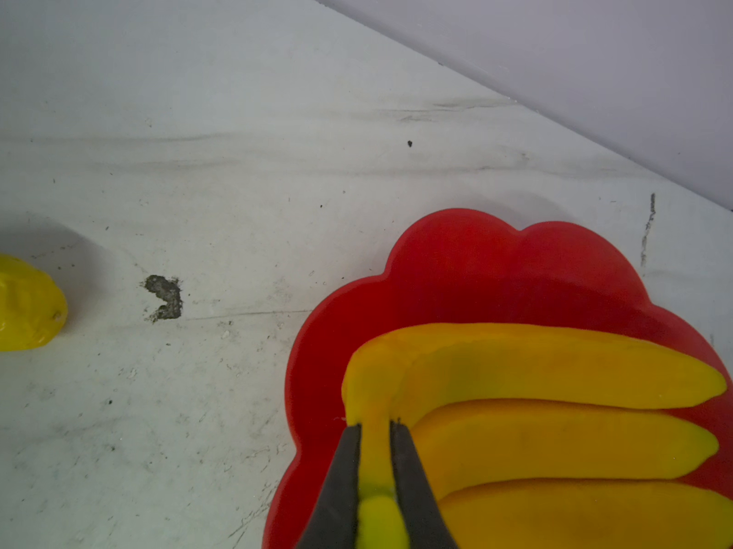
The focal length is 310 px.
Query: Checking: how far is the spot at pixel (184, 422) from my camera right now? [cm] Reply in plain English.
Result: From where the picture was taken, the spot at pixel (184, 422) is about 18.1 centimetres away.
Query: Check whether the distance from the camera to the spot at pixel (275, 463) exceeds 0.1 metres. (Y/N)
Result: Y.
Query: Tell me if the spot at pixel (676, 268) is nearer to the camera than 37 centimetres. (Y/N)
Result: Y.
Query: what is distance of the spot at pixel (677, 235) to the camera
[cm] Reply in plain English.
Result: Measured from the camera, the spot at pixel (677, 235) is 25.6 centimetres away.
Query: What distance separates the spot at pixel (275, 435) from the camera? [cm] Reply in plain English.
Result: Looking through the camera, the spot at pixel (275, 435) is about 18.5 centimetres away.
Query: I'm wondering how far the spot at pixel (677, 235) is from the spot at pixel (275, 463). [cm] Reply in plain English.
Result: The distance from the spot at pixel (275, 463) to the spot at pixel (677, 235) is 35.2 centimetres.
